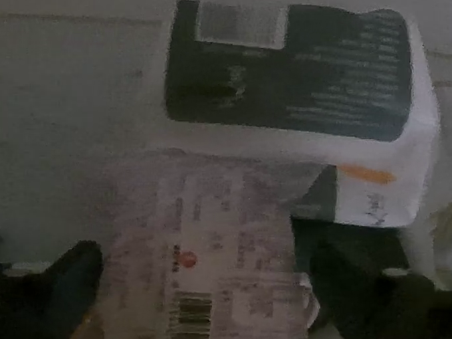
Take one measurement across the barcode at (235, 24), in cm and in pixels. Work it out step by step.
Physical size ≈ 3.3 cm
Endpoints: (196, 22), (286, 28)
Size in the image = √((286 − 196)² + (28 − 22)²) = 90 px
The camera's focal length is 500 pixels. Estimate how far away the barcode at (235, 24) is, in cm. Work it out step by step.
Depth = focal length × physical size ÷ size in the image = 500 × 3.3 ÷ 90 = 18.3 cm
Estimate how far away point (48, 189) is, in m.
0.216
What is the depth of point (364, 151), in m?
0.184
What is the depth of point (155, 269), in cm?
14.4
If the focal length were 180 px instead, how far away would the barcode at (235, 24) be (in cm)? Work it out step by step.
Depth = focal length × physical size ÷ size in the image = 180 × 3.3 ÷ 90 = 6.6 cm
